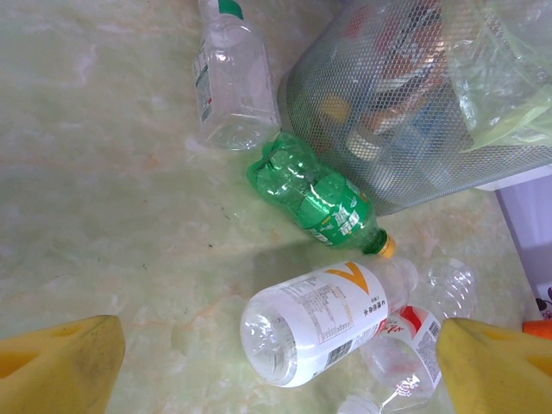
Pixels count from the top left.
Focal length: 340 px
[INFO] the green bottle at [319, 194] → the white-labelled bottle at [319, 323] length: 4 inches.
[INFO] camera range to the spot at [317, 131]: 13 inches.
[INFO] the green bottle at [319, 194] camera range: 11 inches.
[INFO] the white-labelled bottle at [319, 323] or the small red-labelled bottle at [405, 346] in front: The white-labelled bottle.
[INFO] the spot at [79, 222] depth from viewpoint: 9 inches.
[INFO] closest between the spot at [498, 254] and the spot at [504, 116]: The spot at [504, 116].
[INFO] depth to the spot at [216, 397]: 9 inches.
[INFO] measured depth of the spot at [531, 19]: 7 inches.
